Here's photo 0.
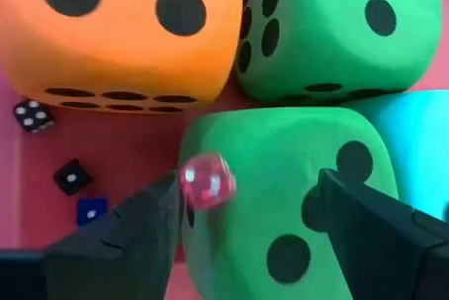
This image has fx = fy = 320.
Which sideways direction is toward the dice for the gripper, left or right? right
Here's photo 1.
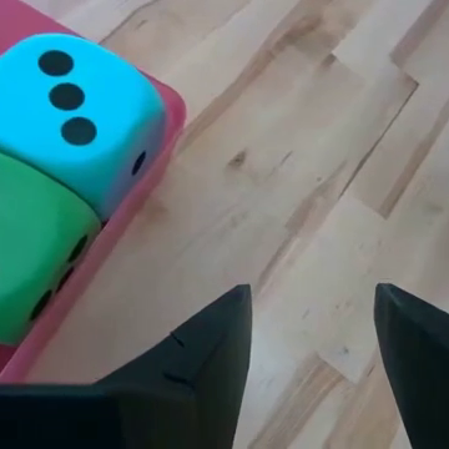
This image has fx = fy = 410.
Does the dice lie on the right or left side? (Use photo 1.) left
